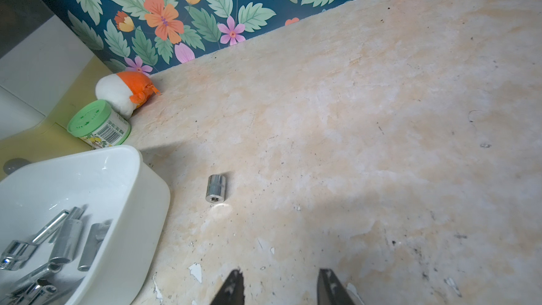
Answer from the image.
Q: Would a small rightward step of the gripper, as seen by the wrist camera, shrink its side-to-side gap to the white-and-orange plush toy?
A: no
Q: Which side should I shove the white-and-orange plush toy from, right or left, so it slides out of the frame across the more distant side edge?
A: left
